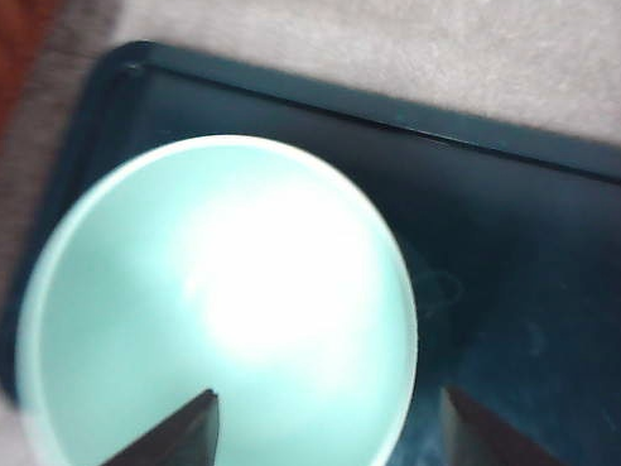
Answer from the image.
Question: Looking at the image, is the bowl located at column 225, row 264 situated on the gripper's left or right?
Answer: For the bowl located at column 225, row 264, it's left.

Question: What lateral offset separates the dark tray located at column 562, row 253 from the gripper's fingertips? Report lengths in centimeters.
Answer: About 7.9 centimeters to the right, I think.

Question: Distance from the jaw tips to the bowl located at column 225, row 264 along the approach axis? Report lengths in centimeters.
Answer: 9.7 centimeters along the approach axis.

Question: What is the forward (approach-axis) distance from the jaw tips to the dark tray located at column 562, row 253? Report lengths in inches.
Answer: Something like 3.1 inches.

